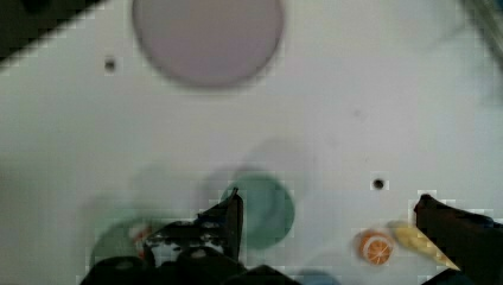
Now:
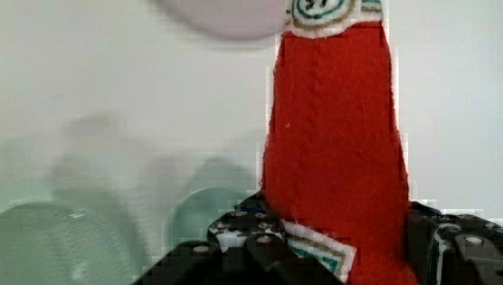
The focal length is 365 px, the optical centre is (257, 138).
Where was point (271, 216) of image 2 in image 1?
on the gripper
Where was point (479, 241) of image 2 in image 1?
on the gripper
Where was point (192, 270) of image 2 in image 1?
on the gripper
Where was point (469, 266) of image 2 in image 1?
on the gripper
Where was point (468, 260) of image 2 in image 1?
on the gripper
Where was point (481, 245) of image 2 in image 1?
on the gripper
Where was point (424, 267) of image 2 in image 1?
on the gripper
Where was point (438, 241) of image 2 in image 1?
on the gripper
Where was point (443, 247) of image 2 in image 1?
on the gripper
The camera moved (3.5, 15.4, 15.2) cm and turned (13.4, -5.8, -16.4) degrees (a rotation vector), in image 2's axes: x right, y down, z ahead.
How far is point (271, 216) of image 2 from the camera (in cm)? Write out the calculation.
Match in image 1: it moves with the camera, so can't triangulate
Estimated depth ≈ 13.2 cm
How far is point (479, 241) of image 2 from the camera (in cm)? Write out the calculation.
Match in image 1: it moves with the camera, so can't triangulate
Estimated depth ≈ 11.1 cm
